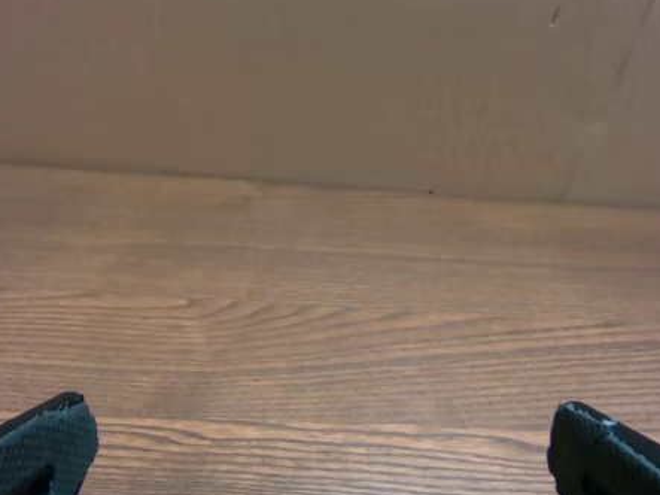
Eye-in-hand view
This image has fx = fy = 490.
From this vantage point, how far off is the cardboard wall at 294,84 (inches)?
Close to 21.6 inches.
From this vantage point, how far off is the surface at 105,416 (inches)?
Close to 11.4 inches.
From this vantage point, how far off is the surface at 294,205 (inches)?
Close to 22.4 inches.
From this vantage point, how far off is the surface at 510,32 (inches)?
Close to 20.5 inches.
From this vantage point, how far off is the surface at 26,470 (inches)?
Close to 2.9 inches.
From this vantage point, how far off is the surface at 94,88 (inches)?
Close to 21.5 inches.
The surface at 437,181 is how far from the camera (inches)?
The camera is 24.7 inches from the surface at 437,181.
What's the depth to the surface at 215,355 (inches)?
Its depth is about 13.5 inches.
